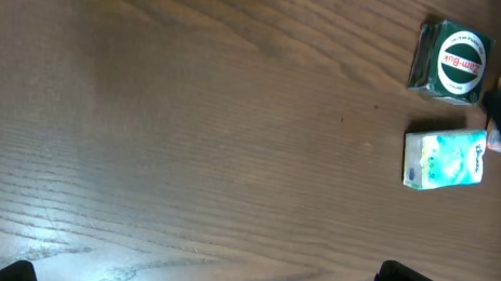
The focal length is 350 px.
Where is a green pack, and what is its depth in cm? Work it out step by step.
Position in the image: (453, 49)
Edges: (440, 99), (460, 25)
Span in the image = √((460 − 440)² + (99 − 25)²) = 77 px
Actual span ≈ 6.6 cm
Depth = focal length × actual span / span in the image = 350 × 6.6 / 77 = 30.0 cm
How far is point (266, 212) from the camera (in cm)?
31.5
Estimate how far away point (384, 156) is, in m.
0.341
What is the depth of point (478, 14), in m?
0.348
